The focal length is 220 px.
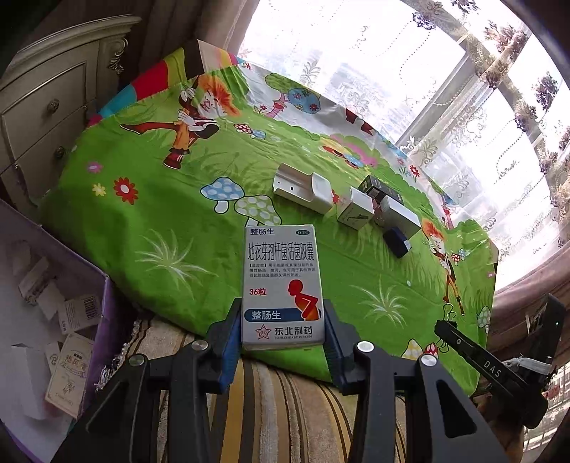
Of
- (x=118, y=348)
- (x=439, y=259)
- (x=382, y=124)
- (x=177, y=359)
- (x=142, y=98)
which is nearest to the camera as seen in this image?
(x=177, y=359)

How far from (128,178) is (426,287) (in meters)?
0.470

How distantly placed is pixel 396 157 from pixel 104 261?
70.2 centimetres

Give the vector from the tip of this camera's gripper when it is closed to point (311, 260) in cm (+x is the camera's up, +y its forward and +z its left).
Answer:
(2.7, -1.5, -1.6)

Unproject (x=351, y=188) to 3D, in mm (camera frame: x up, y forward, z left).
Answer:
(83, 299, -102)

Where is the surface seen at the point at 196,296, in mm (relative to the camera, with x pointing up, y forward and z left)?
(-43, 173, 71)

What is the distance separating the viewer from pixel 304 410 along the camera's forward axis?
5.11 inches

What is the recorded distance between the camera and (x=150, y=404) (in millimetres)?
51

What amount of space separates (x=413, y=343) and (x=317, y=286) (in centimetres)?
24.1

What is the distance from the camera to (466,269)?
414 mm

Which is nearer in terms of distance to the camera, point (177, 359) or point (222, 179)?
point (177, 359)

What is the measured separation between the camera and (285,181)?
30.4 cm

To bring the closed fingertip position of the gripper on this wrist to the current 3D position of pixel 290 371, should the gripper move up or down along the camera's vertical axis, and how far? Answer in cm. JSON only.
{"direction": "down", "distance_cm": 7.9}

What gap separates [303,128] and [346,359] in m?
0.501

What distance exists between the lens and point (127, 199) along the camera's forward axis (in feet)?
0.599

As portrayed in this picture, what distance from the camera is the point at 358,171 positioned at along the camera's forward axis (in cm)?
44.7

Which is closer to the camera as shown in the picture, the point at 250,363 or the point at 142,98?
the point at 250,363

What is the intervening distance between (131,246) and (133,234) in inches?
0.50

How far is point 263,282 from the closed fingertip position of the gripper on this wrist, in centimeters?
2.8

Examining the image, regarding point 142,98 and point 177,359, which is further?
point 142,98

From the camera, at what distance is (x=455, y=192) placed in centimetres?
57.7

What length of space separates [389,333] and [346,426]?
0.144 meters

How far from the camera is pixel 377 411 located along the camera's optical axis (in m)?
0.044

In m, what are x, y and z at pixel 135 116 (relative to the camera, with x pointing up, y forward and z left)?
(0.185, 0.222, 0.209)

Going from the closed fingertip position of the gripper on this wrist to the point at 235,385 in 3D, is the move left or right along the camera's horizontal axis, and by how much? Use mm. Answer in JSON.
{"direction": "left", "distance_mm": 31}

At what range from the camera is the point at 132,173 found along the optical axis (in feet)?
0.649

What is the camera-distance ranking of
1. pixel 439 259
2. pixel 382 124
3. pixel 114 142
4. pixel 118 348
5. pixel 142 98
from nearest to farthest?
pixel 118 348
pixel 114 142
pixel 142 98
pixel 439 259
pixel 382 124
